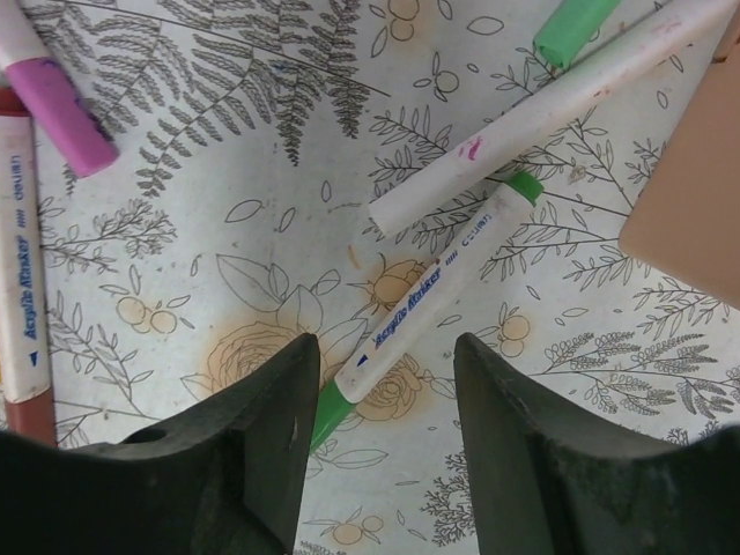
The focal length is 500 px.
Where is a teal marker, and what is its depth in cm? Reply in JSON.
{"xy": [504, 211], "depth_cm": 15.2}
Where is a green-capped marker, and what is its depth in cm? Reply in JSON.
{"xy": [565, 34], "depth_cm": 14.2}
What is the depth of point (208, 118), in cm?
14.5
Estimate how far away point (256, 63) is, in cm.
14.2
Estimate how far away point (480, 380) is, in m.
0.104
